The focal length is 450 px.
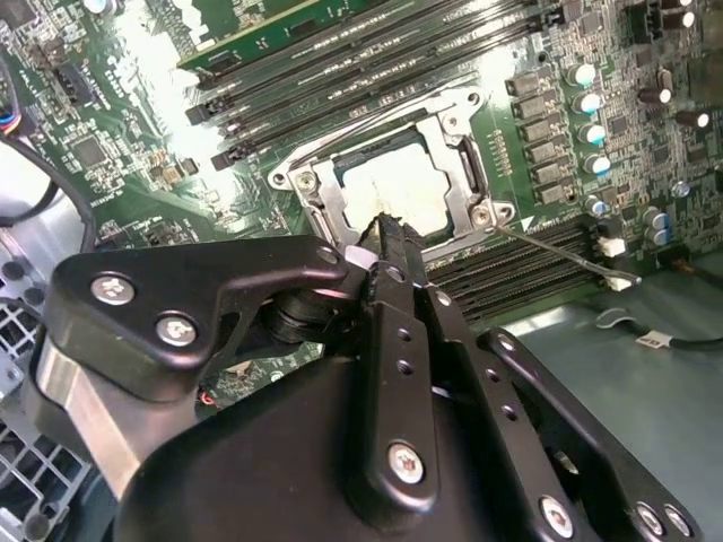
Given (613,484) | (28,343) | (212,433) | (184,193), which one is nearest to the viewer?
(212,433)

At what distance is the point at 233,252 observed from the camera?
0.308ft

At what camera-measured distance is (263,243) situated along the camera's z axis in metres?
0.103

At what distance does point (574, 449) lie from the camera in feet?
0.310

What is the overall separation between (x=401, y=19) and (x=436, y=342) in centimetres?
13.8

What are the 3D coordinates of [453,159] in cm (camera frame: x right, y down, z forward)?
(4.2, -4.9, 19.9)

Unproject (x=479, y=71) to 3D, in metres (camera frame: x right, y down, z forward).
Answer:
(0.051, -0.084, 0.189)

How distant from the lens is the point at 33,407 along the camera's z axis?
0.247 feet

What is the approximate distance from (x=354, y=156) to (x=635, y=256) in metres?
0.153

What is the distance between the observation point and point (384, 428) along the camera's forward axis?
2.60 inches

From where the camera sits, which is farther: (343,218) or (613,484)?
(343,218)

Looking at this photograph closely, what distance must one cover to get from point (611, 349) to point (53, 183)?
273 mm

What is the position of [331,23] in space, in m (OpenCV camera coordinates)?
(-0.011, -0.096, 0.174)

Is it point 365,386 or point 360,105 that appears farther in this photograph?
point 360,105

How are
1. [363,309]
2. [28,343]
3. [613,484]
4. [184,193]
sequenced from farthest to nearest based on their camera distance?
[28,343] > [184,193] > [363,309] > [613,484]

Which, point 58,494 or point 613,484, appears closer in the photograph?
point 613,484

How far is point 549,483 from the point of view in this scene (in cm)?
7.0

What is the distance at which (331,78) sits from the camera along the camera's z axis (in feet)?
0.615

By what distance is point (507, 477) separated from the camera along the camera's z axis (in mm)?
69

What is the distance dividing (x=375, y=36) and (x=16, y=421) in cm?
24.2

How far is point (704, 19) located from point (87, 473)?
36.5cm

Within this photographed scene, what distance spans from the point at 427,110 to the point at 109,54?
5.33 inches

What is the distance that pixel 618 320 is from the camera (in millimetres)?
215
